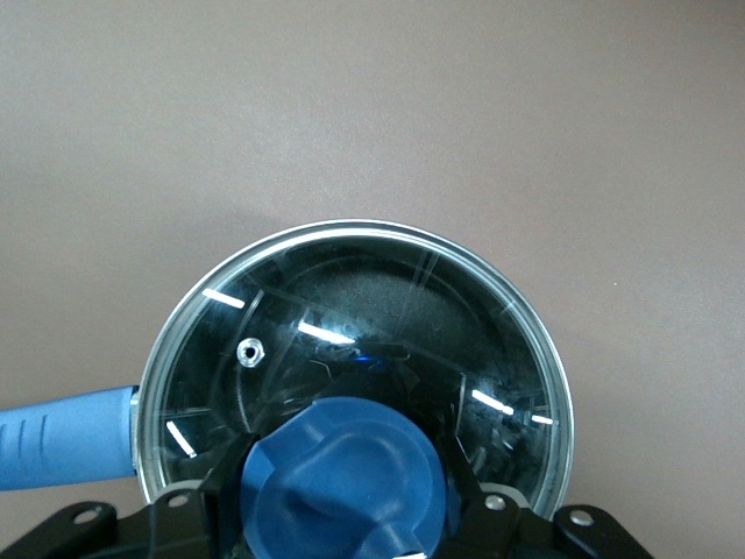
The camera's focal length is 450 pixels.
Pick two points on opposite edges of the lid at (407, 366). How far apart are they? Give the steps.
Real size ~ 16.7 cm
Edges: (150, 356), (563, 373)
Apparent size = sqrt((563 - 150)**2 + (373 - 356)**2) = 413 px
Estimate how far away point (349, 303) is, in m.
0.206
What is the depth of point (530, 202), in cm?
26.3
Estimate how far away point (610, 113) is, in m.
0.261
